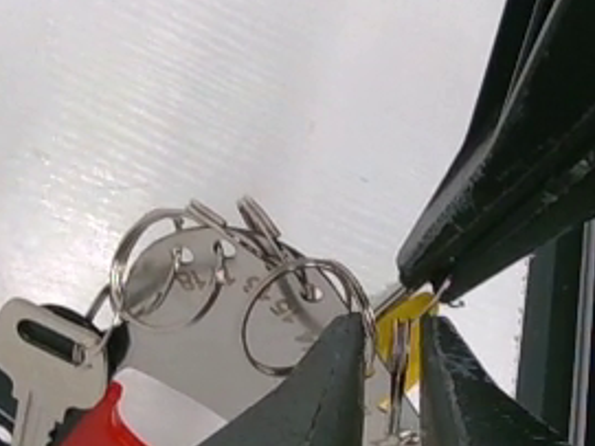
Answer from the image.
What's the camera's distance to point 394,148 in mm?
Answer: About 315 mm from the camera.
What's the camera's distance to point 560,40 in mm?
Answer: About 119 mm from the camera.
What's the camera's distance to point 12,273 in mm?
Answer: About 247 mm from the camera.
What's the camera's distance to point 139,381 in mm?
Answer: About 247 mm from the camera.
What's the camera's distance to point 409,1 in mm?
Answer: About 348 mm from the camera.
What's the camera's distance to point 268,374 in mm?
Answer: About 169 mm from the camera.
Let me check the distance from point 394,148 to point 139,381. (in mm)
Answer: Looks like 127 mm.
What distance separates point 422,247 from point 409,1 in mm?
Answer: ~208 mm
